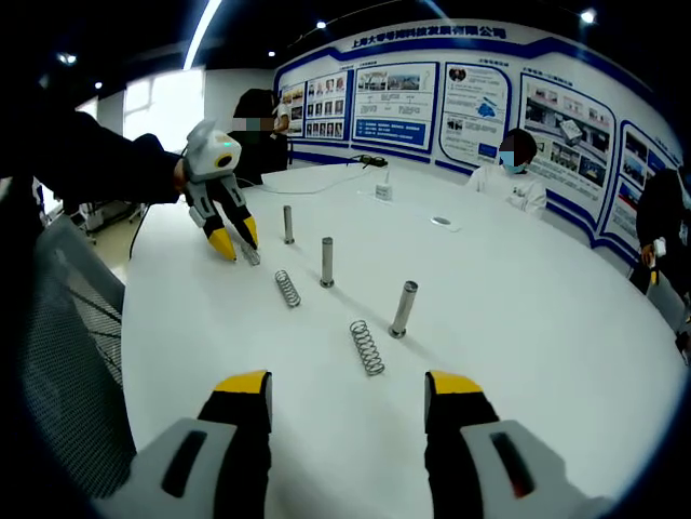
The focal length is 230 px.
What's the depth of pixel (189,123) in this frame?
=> 272.7cm
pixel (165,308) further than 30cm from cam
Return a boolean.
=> False
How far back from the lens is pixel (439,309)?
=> 23.7cm
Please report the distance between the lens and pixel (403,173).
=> 97.7cm
